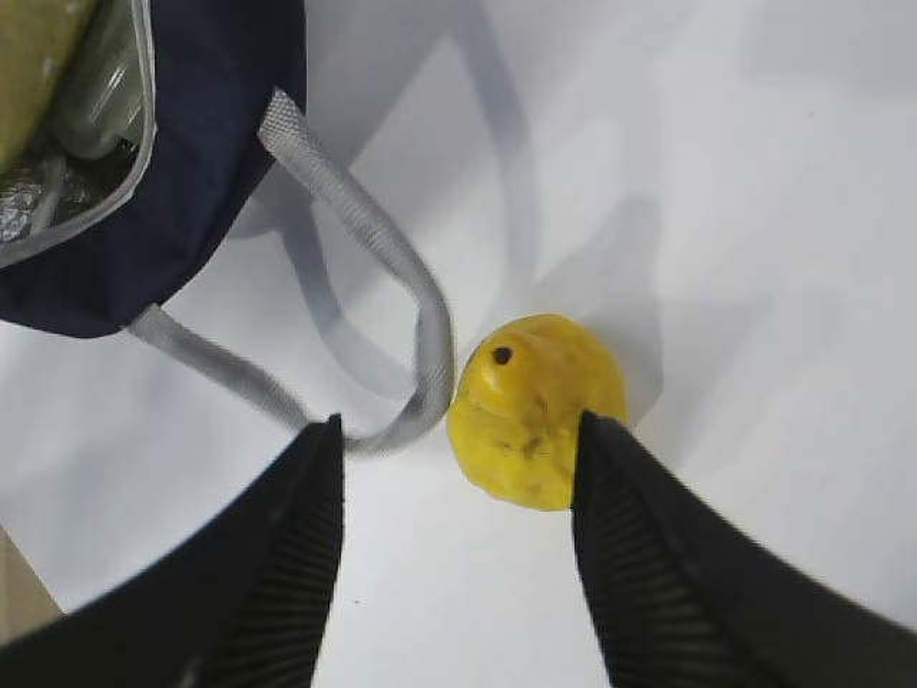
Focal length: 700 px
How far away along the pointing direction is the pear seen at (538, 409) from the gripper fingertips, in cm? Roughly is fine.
Close to 11 cm.

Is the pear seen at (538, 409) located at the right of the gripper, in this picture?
Yes.

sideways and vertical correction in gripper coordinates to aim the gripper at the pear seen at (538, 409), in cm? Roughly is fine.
Shift 3 cm to the right and 6 cm down.

